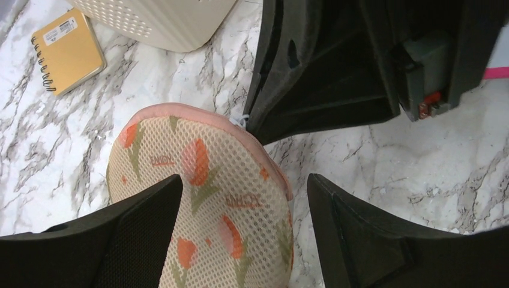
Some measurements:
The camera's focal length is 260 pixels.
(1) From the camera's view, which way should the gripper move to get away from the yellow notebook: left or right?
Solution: Right.
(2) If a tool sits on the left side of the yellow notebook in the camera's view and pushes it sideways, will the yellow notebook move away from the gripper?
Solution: No.
